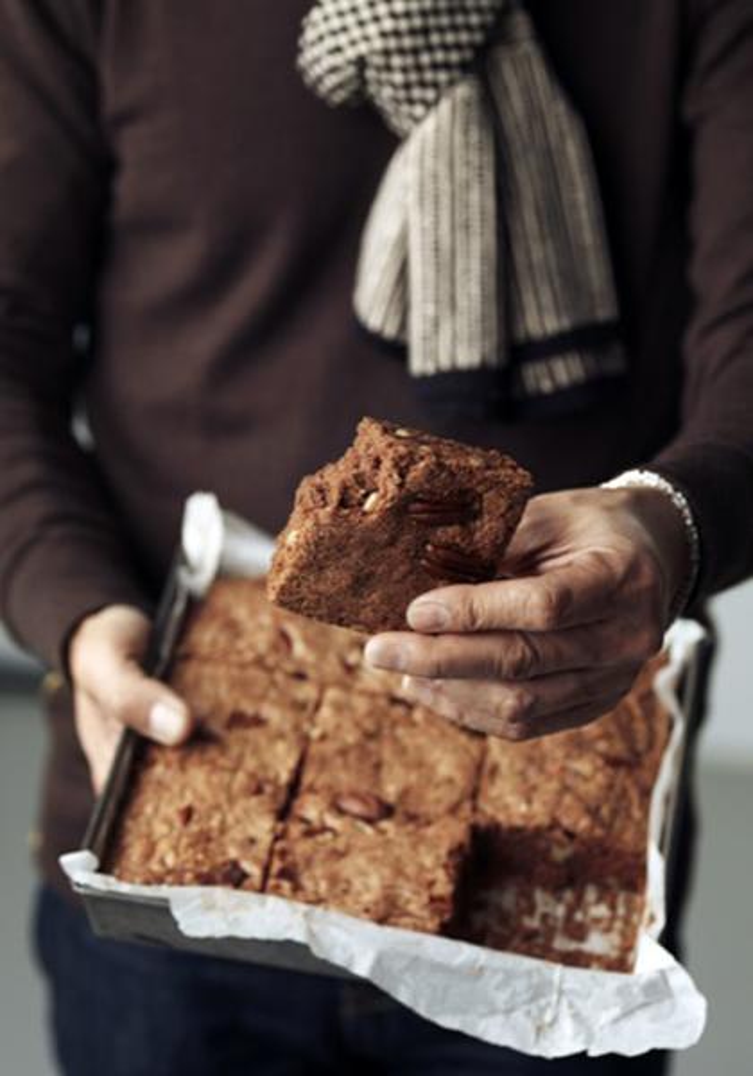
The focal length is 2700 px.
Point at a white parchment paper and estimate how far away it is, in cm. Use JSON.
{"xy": [449, 963], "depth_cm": 127.3}
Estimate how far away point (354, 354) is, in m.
1.49
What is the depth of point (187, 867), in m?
1.33
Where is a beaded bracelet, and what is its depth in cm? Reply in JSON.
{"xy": [687, 522], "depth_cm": 128.0}
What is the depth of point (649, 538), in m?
1.24
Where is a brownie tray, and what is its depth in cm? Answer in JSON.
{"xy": [257, 951], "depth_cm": 129.9}
